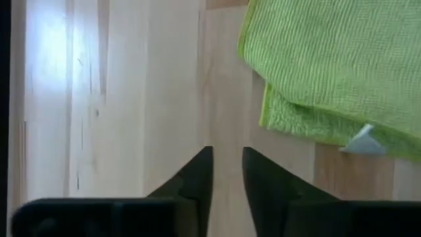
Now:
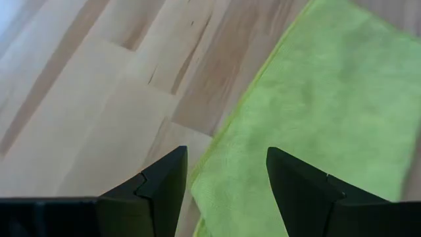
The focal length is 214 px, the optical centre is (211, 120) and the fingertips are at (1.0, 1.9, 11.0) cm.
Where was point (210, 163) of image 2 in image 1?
[257, 20]
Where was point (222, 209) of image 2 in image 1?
[283, 62]
